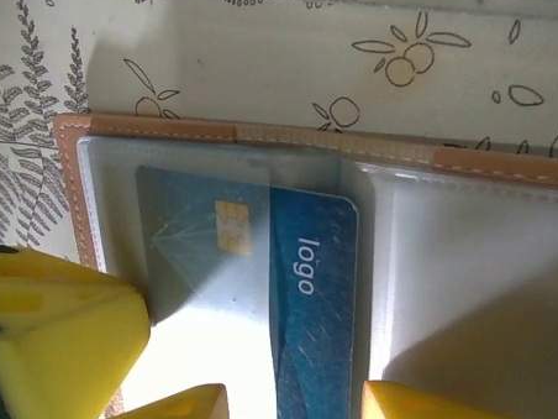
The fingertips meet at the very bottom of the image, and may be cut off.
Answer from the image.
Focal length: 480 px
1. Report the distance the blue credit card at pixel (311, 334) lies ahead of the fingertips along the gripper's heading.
Still 0.012 metres.
